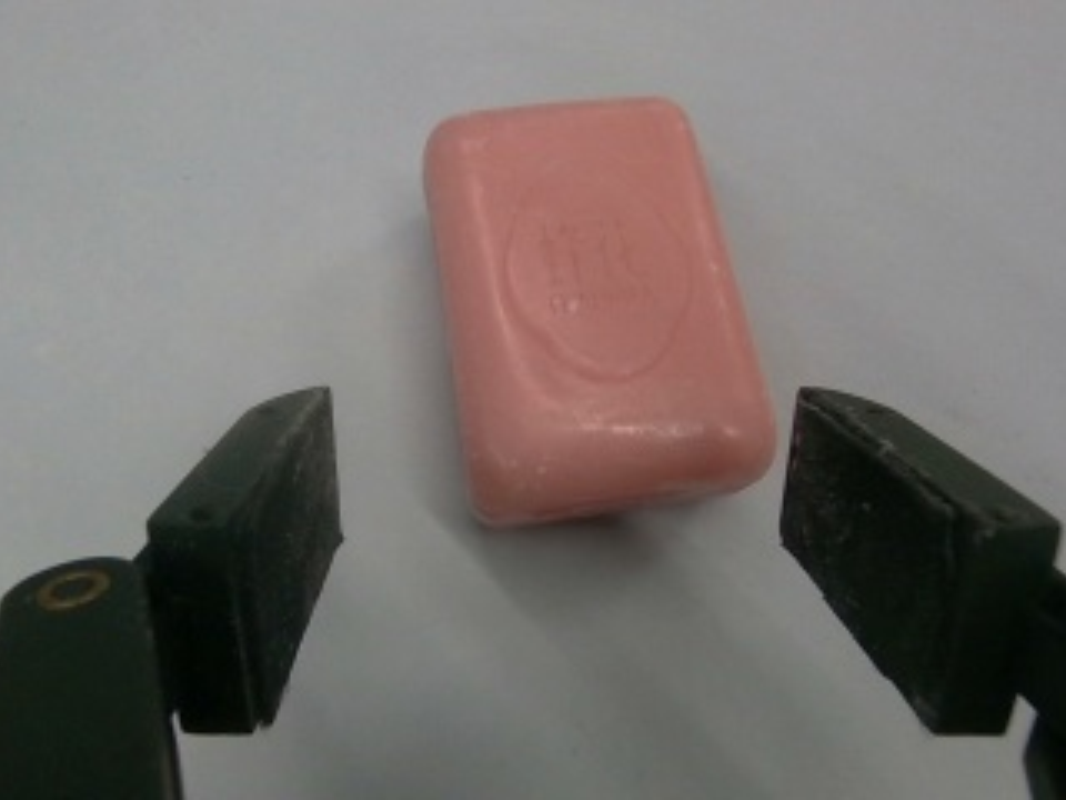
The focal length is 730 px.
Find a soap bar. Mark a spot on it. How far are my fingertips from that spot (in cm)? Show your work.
Where the fingertips would meet: pixel (562, 441), depth ≈ 11.2 cm
Soap bar: pixel (591, 301), depth ≈ 12.1 cm
Ahead = object depth - fingertip depth = 12.1 - 11.2 = 0.9 cm
Right of the fingertips ≈ 0.6 cm
Down from the fingertips ≈ -2.3 cm
Distance = sqrt(ahead^2 + right^2 + down^2) = sqrt(0.9^2 + 0.6^2 + (-2.3)^2) = 2.5 cm
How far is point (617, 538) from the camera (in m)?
0.135
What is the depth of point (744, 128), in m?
0.166
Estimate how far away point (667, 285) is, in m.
0.122
